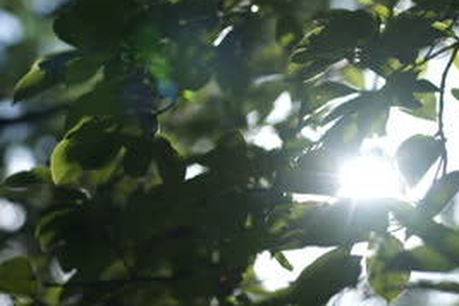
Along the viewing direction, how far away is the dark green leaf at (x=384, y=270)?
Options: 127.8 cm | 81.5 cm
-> 81.5 cm
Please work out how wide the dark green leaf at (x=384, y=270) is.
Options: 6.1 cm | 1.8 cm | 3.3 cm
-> 3.3 cm
